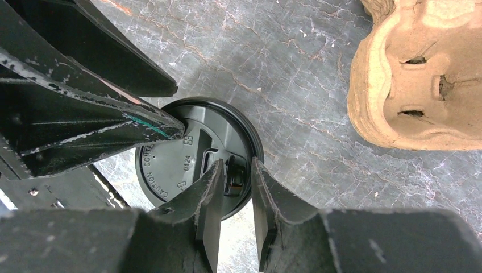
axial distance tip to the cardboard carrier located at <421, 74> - 9.5cm
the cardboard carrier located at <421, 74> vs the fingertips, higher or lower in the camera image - Higher
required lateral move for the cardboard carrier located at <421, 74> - Right
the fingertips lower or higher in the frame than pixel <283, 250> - Higher
